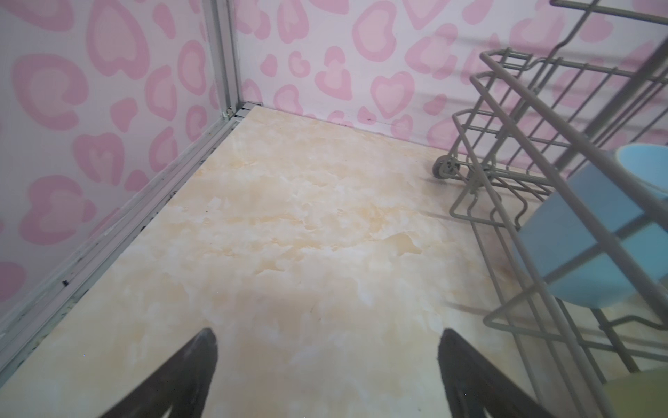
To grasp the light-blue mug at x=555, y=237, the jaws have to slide right.
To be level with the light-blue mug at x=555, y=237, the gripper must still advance 93 millimeters.
